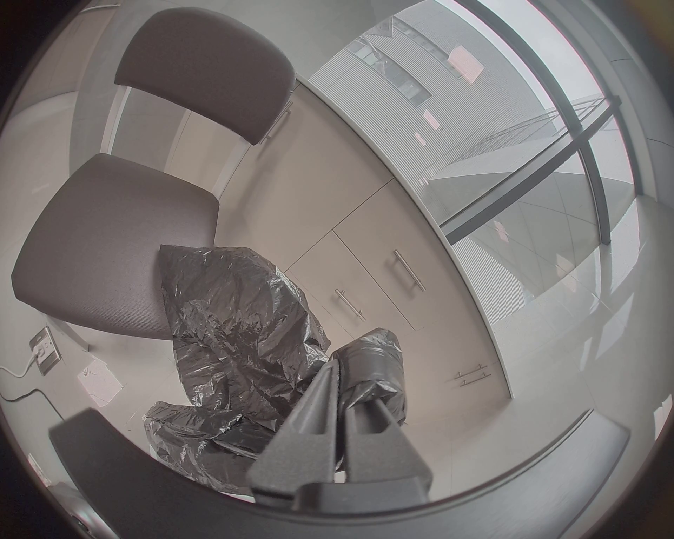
the spot at (338,161) or the spot at (229,230) in front: the spot at (338,161)
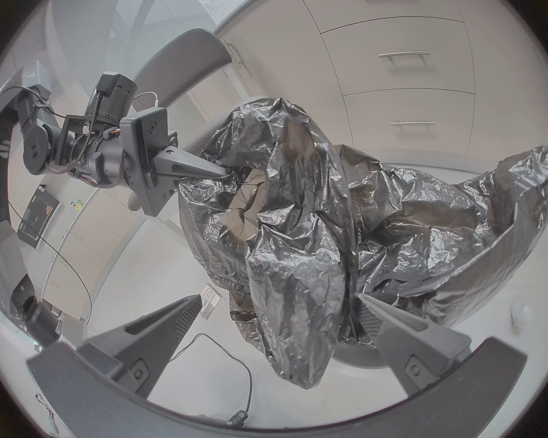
the spot at (202,120) or the spot at (289,93) in front: the spot at (289,93)
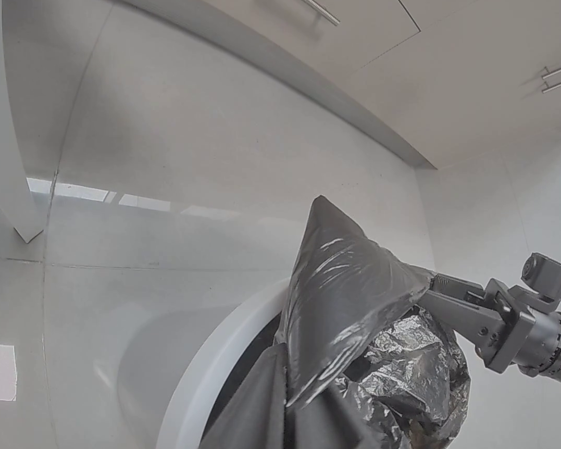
the spot at (284,89) or the spot at (233,41) in front: the spot at (233,41)
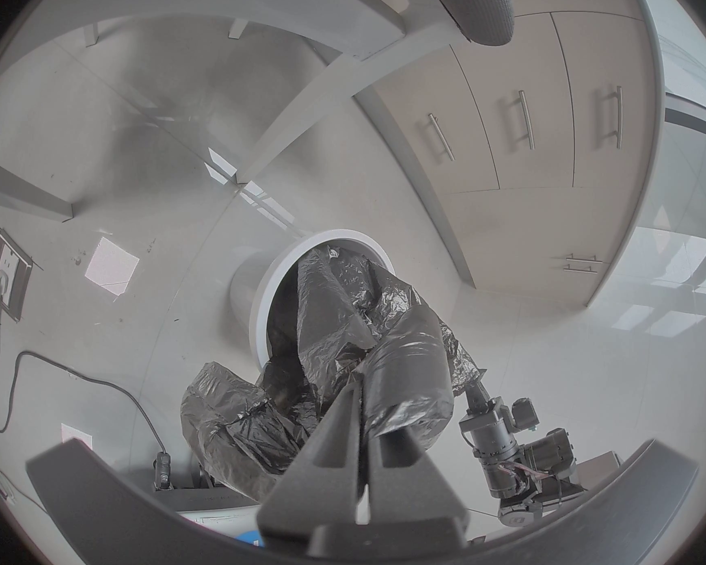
the spot at (357,196) or the spot at (497,388) in front: the spot at (357,196)
